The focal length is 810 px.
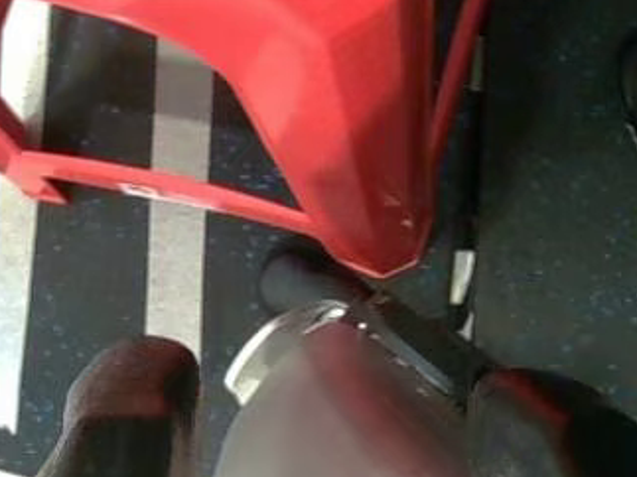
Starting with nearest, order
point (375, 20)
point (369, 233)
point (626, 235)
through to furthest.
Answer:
point (375, 20), point (369, 233), point (626, 235)

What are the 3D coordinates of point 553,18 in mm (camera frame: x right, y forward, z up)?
(182, 655, 170)

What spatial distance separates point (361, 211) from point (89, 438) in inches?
16.38

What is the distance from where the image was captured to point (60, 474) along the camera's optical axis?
64 mm

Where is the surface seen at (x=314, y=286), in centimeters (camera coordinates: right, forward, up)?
(-0.4, 62.6, -3.8)

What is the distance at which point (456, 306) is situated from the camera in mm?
666

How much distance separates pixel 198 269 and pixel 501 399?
1.909 ft

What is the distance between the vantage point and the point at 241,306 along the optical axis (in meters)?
0.66

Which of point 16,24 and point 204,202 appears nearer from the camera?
point 204,202

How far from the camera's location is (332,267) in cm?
64.1

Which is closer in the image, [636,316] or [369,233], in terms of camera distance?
[369,233]

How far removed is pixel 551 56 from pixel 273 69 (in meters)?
0.41

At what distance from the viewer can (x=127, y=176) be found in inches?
22.17

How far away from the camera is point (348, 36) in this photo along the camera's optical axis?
288 millimetres

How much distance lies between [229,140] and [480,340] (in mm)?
260

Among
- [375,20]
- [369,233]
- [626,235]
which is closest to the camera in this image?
[375,20]

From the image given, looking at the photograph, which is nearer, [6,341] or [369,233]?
[369,233]

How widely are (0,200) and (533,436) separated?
651 mm

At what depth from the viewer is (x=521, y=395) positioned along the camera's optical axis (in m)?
0.09

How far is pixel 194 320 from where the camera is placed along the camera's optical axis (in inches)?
25.92

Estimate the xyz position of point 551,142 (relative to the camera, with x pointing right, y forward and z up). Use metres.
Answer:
(0.182, 0.655, 0.074)

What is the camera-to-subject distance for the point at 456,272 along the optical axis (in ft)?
2.18

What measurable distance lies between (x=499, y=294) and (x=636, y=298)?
0.344ft
